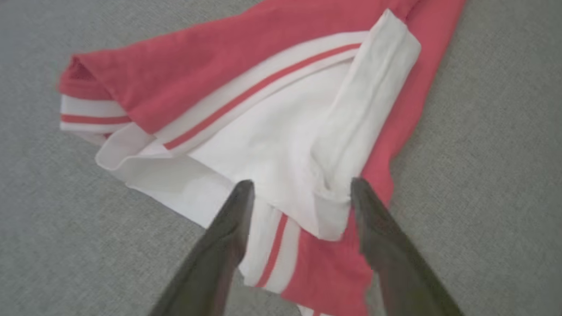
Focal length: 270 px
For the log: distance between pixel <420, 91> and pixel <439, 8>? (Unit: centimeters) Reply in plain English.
The segment joining pixel <420, 91> and pixel <439, 8> has a length of 8.1 cm.

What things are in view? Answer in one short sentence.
A crumpled red and white cloth, a plain grey surface and two dark gripper fingers are in view.

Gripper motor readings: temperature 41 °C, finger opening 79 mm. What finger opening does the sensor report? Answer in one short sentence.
The sensor reports a finger opening of 79 mm.

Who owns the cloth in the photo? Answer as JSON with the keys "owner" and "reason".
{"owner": null, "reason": "The photo doesn't show who owns the cloth, so I can't tell."}

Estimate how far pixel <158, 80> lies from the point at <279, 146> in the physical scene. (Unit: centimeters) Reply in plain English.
A straight line from the point at <279, 146> to pixel <158, 80> would be 6.2 cm long.

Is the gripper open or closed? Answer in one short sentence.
The gripper is open, with a gap between its two fingers.

